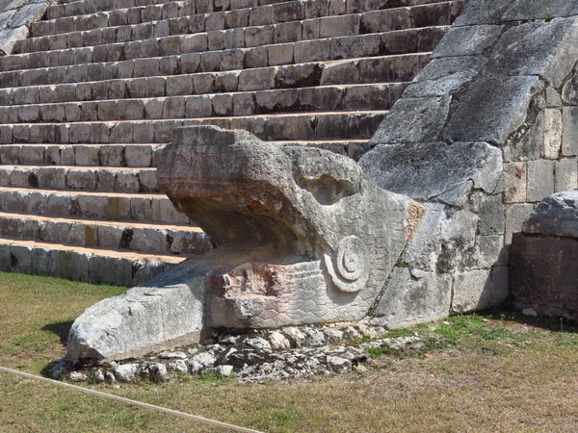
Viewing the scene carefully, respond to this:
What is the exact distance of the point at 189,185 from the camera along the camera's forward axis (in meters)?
5.44

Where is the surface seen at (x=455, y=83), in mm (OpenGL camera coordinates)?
(1232, 989, -7074)

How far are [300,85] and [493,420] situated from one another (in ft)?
18.4

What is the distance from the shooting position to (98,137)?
10547 mm

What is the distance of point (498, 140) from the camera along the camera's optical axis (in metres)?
6.41

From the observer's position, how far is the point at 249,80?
984 centimetres

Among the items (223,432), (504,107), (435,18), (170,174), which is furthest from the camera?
(435,18)

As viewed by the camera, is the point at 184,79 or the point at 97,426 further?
the point at 184,79

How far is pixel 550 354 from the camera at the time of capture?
5363mm

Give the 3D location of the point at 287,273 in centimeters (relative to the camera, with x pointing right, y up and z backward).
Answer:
(-1, -33, -550)

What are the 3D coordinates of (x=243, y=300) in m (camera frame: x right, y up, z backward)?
(-0.26, -0.48, -5.43)

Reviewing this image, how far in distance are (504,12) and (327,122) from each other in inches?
70.1

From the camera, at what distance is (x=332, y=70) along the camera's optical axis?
9.06 metres

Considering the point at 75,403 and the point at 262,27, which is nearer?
the point at 75,403

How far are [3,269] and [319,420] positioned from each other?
5.60 metres

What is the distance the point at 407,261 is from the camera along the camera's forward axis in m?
6.01

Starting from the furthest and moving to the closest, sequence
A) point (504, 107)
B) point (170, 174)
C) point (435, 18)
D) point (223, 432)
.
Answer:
point (435, 18)
point (504, 107)
point (170, 174)
point (223, 432)

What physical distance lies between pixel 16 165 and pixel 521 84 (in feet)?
21.6

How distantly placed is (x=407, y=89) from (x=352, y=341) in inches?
101

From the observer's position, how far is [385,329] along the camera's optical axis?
5820mm

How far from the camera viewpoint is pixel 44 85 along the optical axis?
12312mm

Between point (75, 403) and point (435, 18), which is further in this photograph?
point (435, 18)

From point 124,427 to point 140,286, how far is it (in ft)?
4.95
